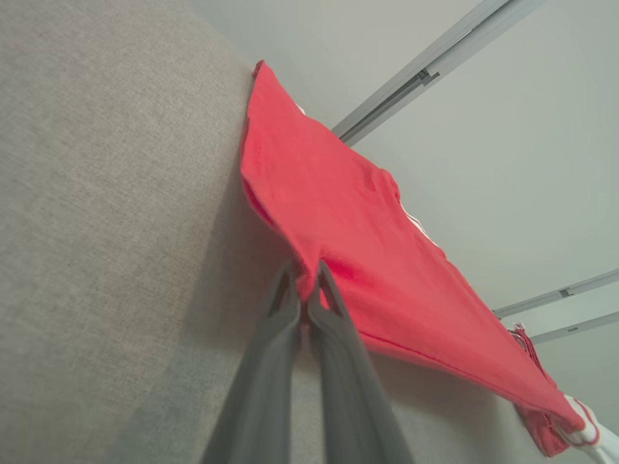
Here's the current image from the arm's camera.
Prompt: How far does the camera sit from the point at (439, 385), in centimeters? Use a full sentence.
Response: From the viewpoint of this photo, the point at (439, 385) is 28.8 centimeters away.

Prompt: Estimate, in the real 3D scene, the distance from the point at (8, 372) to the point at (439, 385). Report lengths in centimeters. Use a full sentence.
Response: The distance from the point at (8, 372) to the point at (439, 385) is 30.0 centimeters.

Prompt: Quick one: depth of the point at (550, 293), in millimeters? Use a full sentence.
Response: From the viewpoint of this photo, the point at (550, 293) is 1140 millimeters away.

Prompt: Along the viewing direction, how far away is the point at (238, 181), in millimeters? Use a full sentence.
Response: The point at (238, 181) lies at roughly 210 millimeters from the camera.

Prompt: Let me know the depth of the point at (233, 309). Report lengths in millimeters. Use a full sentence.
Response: From the viewpoint of this photo, the point at (233, 309) is 164 millimeters away.

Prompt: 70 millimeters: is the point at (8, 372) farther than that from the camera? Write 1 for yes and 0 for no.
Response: 1

